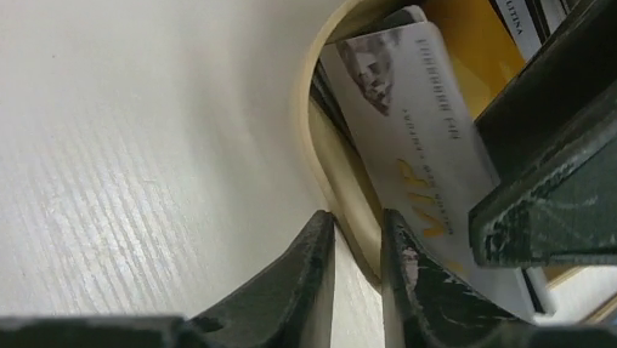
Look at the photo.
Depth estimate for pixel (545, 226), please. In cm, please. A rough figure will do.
10cm
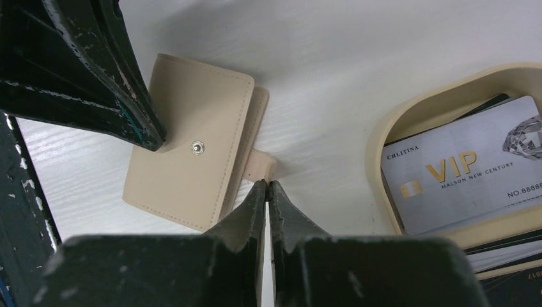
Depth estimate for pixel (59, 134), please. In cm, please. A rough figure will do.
21cm
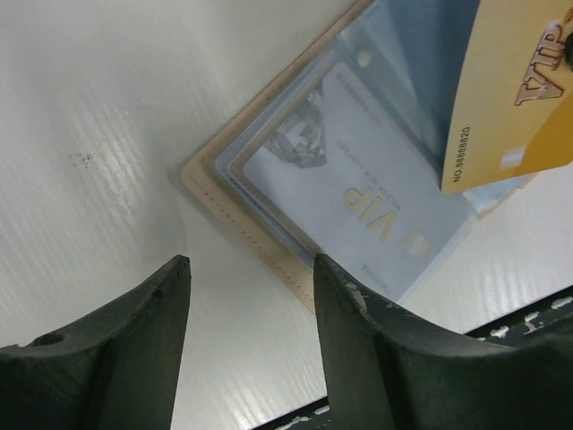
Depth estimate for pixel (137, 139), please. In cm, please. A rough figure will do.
14cm
